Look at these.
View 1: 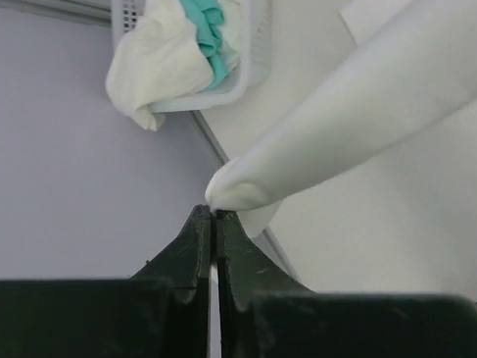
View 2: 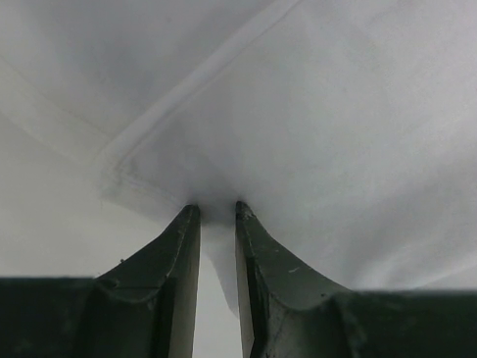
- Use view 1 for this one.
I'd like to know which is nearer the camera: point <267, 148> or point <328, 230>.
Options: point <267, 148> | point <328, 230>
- point <267, 148>
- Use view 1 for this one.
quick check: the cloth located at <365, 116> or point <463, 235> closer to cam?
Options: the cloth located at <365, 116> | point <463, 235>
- the cloth located at <365, 116>
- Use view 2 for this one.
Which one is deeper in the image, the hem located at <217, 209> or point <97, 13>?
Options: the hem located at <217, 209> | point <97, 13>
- the hem located at <217, 209>
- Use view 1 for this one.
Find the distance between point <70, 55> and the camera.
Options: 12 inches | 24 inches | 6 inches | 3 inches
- 24 inches
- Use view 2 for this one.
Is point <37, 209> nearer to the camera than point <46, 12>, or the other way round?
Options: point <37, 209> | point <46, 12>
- point <46, 12>
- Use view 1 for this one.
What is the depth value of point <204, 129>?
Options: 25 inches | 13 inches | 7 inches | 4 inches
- 25 inches
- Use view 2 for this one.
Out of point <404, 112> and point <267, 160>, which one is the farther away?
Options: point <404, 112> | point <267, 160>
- point <267, 160>
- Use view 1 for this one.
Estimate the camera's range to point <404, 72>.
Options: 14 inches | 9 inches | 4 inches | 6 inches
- 4 inches
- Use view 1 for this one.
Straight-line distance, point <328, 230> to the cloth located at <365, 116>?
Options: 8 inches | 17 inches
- 17 inches
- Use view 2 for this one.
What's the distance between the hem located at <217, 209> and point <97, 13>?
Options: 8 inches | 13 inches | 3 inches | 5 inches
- 3 inches
